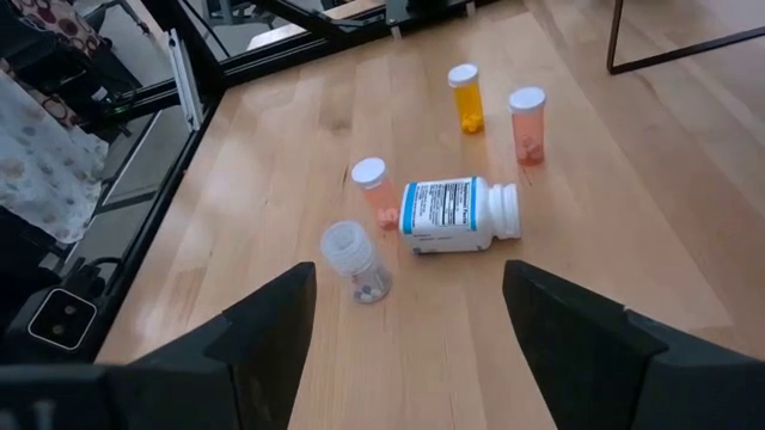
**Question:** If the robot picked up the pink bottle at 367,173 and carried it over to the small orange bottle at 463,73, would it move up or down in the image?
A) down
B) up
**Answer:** B)

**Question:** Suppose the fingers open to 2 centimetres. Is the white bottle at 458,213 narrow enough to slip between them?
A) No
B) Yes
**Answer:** A)

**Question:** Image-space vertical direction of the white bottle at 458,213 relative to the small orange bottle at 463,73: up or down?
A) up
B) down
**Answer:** B)

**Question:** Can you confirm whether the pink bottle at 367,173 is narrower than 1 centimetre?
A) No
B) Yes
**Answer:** A)

